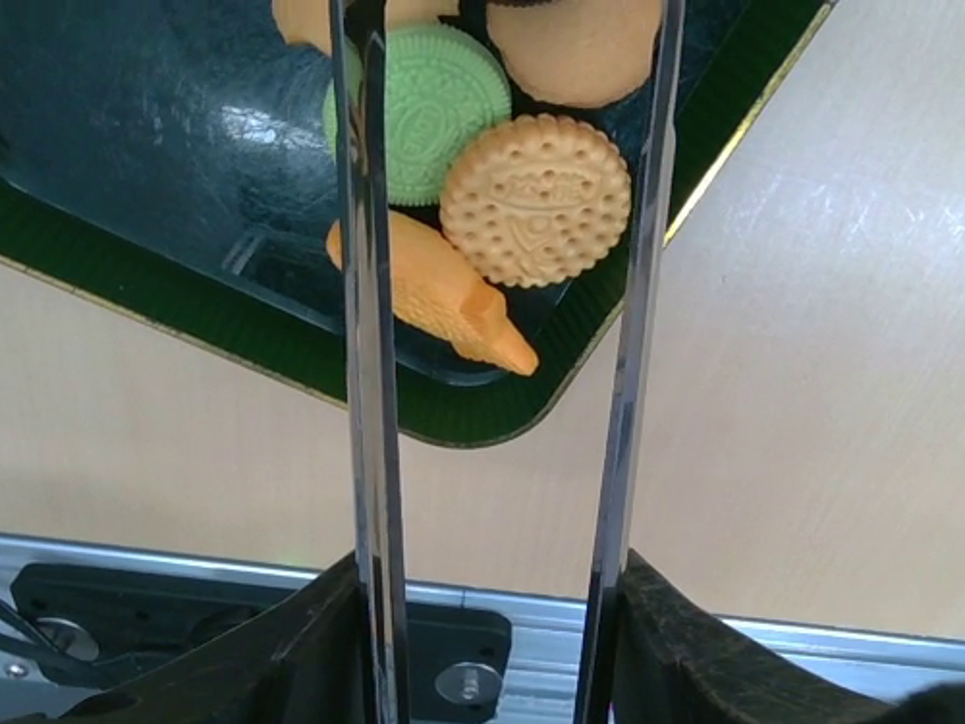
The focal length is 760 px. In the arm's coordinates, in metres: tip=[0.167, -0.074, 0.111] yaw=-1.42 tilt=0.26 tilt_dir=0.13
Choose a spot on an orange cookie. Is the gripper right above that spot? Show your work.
Orange cookie: pixel (535, 201)
Going straight down, the gripper lands at: (503, 370)
Gap right in the picture ≈ 0.008 m
Gap up in the picture ≈ 0.046 m
Picture right, in the arm's axes = (cos(yaw), sin(yaw)) = (cos(-1.42), sin(-1.42)) = (0.150, -0.989)
Picture up, in the arm's axes = (-sin(yaw), cos(yaw)) = (0.989, 0.150)
Move = gap right * picture right + gap up * picture up = 0.008 * (0.150, -0.989) + 0.046 * (0.989, 0.150) = (0.047, -0.001) m
Target = tip + move = (0.167, -0.074) + (0.047, -0.001) = (0.214, -0.075) m
Distance to move = sqrt(0.047^2 + (-0.001)^2) = 0.047 m
Lined up (within 0.02 m)? 0.047 >= 0.02, so no
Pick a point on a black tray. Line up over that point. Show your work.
Black tray: pixel (159, 120)
Going straight down, the gripper lands at: (503, 370)
Gap right in the picture ≈ -0.088 m
Gap up in the picture ≈ 0.062 m
Picture right, in the arm's axes = (cos(yaw), sin(yaw)) = (cos(-1.42), sin(-1.42)) = (0.150, -0.989)
Picture up, in the arm's axes = (-sin(yaw), cos(yaw)) = (0.989, 0.150)
Move = gap right * picture right + gap up * picture up = -0.088 * (0.150, -0.989) + 0.062 * (0.989, 0.150) = (0.048, 0.096) m
Target = tip + move = (0.167, -0.074) + (0.048, 0.096) = (0.215, 0.022) m
Distance to move = sqrt(0.048^2 + 0.096^2) = 0.107 m
Already lined up (within 0.02 m)? 0.107 >= 0.02, so no
